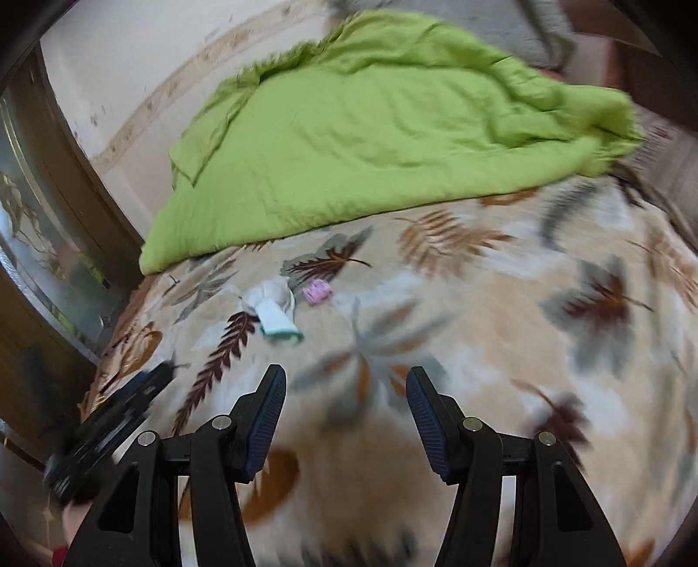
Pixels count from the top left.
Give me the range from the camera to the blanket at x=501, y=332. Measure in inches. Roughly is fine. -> Depth: 8 inches.
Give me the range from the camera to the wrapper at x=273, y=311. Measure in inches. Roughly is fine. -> Depth: 11 inches.
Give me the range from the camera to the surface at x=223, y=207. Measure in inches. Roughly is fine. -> Depth: 19 inches.
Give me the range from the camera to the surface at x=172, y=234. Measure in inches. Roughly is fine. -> Depth: 21 inches.
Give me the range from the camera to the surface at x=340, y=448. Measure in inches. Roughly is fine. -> Depth: 8 inches.
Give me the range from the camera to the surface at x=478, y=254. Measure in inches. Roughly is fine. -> Depth: 10 inches.
